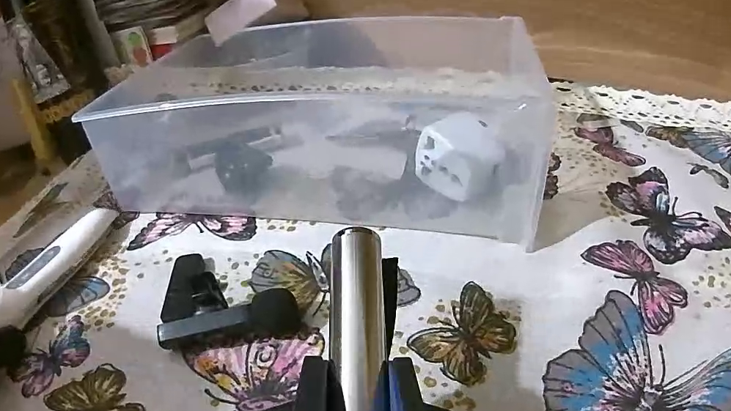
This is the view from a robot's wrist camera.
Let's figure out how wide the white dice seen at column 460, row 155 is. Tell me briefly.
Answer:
My estimate is 36 millimetres.
